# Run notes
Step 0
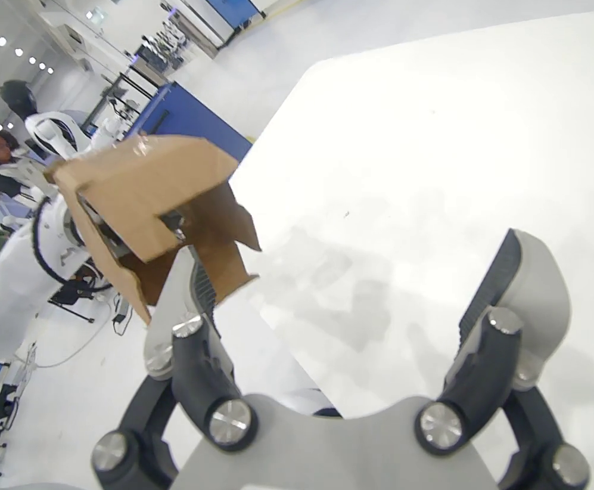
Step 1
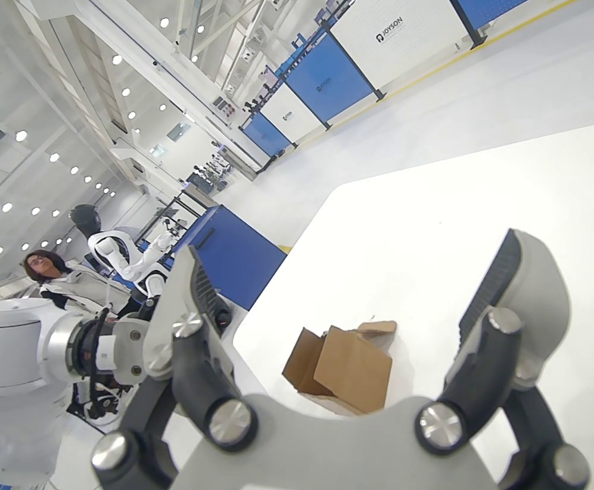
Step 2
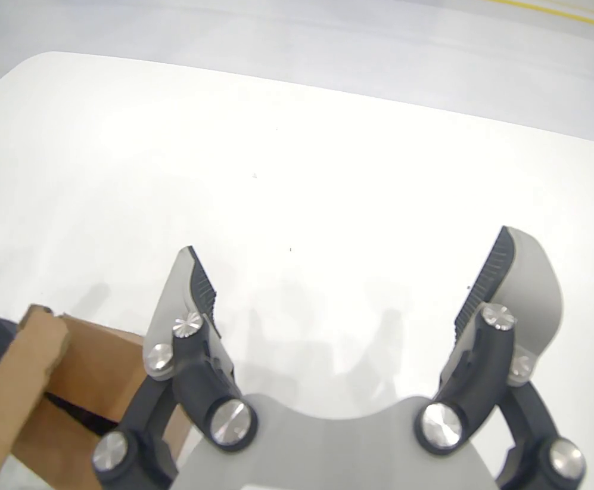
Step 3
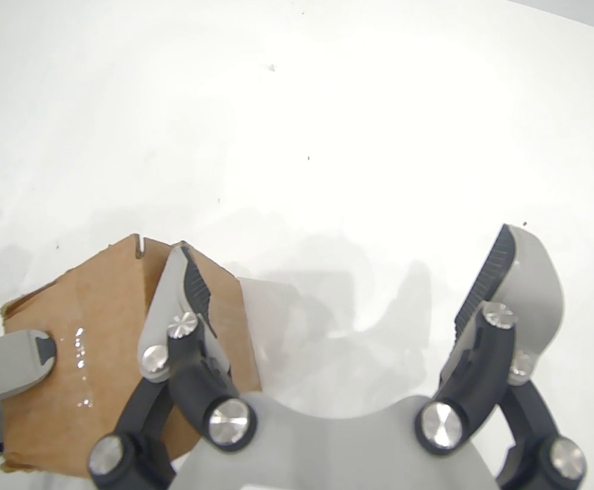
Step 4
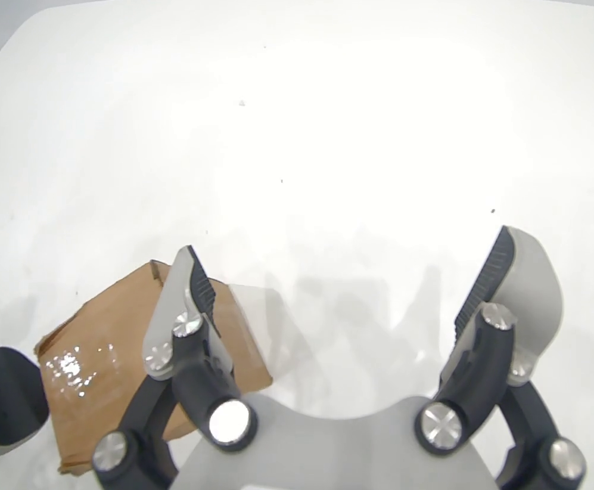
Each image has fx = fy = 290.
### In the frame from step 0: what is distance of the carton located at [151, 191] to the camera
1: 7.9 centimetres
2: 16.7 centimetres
2: 16.7 centimetres

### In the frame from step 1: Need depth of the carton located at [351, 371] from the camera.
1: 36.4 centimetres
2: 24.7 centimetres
1: 36.4 centimetres

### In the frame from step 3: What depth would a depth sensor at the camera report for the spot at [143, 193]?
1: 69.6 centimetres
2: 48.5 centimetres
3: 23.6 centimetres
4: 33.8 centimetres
3: 23.6 centimetres

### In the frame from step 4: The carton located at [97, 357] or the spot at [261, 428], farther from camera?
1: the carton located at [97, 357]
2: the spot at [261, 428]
1: the carton located at [97, 357]

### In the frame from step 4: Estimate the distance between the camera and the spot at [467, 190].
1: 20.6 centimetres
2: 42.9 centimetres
1: 20.6 centimetres

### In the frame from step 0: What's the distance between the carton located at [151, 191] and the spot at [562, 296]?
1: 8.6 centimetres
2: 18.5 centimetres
2: 18.5 centimetres

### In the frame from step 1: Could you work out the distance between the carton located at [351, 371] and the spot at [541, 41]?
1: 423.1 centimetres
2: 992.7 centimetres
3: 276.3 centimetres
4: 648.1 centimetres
3: 276.3 centimetres

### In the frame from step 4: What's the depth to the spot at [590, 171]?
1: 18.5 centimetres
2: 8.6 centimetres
1: 18.5 centimetres

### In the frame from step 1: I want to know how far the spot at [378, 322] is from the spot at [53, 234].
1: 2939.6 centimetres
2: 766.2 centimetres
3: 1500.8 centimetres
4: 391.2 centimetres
2: 766.2 centimetres

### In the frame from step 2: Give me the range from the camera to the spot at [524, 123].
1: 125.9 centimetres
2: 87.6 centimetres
1: 125.9 centimetres

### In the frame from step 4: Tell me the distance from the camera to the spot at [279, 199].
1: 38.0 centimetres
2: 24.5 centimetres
2: 24.5 centimetres

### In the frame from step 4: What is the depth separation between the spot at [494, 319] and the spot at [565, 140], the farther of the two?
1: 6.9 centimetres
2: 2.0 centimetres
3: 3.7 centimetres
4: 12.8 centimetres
4: 12.8 centimetres

